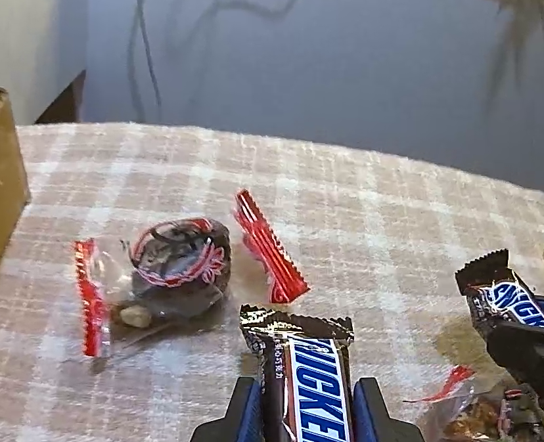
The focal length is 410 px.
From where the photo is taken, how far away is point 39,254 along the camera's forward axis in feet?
0.56

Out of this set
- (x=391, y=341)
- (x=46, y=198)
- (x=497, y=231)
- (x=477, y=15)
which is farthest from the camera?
(x=477, y=15)

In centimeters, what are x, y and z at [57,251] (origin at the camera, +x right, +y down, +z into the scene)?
(-10.2, 1.1, 17.3)

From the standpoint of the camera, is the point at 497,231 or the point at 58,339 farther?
the point at 497,231

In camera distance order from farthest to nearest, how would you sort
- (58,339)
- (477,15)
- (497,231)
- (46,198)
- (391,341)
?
(477,15)
(497,231)
(46,198)
(391,341)
(58,339)

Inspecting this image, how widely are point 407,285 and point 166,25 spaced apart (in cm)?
57.8

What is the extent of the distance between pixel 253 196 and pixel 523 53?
0.63 meters

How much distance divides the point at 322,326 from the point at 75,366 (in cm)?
9.5

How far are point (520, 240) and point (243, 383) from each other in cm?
22.1

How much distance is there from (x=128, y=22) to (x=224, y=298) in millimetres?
585

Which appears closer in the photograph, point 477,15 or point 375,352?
point 375,352

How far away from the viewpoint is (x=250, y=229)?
0.17 m

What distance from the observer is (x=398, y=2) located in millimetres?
543

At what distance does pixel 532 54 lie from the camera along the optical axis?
563mm

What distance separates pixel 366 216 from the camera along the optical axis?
0.732ft

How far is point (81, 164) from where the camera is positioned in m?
0.22

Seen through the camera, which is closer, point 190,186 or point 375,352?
point 375,352

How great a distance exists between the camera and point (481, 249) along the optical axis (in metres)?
0.22

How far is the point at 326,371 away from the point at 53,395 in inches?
3.98

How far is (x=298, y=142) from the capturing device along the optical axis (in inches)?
10.56

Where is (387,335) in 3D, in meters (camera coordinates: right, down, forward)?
(0.051, 0.049, 0.167)

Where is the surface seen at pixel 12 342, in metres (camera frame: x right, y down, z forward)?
(-0.108, 0.045, 0.136)

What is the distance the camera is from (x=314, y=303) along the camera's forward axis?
0.570 feet
